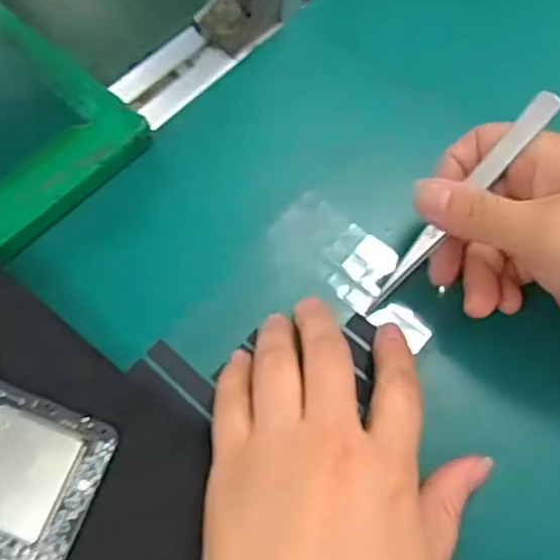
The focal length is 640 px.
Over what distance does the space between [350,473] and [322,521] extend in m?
0.019

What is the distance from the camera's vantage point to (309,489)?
220 mm

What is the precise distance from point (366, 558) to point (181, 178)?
214 millimetres

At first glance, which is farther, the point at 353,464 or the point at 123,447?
the point at 123,447

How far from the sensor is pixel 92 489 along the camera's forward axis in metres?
0.257

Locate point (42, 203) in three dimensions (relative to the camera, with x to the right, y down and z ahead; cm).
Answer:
(-11.8, -3.8, 31.0)

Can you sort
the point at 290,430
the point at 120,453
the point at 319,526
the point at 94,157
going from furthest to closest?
the point at 94,157
the point at 120,453
the point at 290,430
the point at 319,526

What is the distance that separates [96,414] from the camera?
10.49 inches

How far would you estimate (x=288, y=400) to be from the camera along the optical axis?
246 mm

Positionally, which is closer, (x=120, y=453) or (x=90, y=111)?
(x=120, y=453)

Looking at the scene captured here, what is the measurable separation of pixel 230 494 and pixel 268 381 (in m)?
0.044

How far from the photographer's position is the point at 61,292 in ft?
0.974

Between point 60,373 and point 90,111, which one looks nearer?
point 60,373

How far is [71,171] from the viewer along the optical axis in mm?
317

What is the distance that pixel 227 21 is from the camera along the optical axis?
35.0 centimetres

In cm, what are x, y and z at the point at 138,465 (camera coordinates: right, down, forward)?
(-5.9, 7.6, 26.4)

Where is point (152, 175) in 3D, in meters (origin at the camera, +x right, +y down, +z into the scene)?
(-0.069, -0.056, 0.339)

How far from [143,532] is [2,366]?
0.091m

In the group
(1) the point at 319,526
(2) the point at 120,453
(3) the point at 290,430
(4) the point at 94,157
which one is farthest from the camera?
(4) the point at 94,157

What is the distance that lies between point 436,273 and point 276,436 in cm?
11.0

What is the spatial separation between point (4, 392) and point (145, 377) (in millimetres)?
59

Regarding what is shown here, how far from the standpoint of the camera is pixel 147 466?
265 mm

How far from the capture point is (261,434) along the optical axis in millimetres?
241
